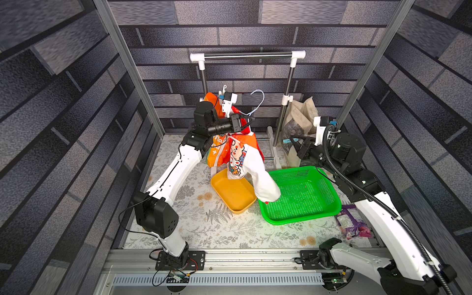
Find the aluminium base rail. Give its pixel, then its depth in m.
(280, 271), 0.747 m
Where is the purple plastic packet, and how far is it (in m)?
(346, 220), 0.818 m
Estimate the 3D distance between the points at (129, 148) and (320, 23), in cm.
107.6
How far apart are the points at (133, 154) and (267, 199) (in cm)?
72.5
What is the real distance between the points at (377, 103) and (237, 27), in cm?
75.5
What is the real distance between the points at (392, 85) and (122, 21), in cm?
120.2
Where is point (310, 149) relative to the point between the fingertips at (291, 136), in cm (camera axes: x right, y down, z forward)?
3.5, 4.7, -8.6
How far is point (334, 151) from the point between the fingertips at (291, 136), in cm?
18.6
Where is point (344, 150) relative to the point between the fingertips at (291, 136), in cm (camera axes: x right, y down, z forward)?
7.8, 4.9, -18.8
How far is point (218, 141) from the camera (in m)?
0.78
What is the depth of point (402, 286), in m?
0.40
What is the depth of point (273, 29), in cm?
80.4
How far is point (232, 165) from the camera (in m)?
0.80
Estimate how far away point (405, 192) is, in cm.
72.2
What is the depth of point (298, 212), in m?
0.89
